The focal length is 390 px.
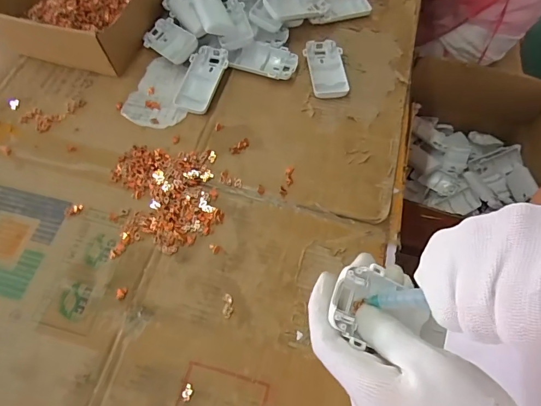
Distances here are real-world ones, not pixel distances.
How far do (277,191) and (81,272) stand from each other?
22.3cm

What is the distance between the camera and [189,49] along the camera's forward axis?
497mm

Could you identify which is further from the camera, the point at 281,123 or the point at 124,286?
the point at 281,123

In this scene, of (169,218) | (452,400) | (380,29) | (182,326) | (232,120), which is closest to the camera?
(452,400)

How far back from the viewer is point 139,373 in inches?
14.05

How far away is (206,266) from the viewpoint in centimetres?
40.0

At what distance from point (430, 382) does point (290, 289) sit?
0.196 meters

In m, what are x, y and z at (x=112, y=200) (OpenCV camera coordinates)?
(-0.177, -0.003, 0.434)

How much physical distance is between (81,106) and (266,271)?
0.322 metres

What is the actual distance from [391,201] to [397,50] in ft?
0.768

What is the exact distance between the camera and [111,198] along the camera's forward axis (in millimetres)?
435

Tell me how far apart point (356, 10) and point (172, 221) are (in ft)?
1.302

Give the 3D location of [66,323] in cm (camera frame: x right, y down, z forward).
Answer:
(-19.8, 11.7, 37.7)

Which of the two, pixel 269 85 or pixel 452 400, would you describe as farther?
pixel 269 85

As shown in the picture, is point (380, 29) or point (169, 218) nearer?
point (169, 218)

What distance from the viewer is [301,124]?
0.479m

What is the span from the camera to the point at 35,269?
40.1 cm

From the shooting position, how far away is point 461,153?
0.804 m

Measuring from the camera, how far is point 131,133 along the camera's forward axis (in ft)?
1.571

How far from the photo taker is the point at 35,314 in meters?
0.381

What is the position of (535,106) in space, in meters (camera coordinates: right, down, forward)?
(0.504, -0.183, 0.737)

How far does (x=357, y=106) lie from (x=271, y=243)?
213mm

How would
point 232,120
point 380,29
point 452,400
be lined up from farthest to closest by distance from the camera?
point 380,29, point 232,120, point 452,400
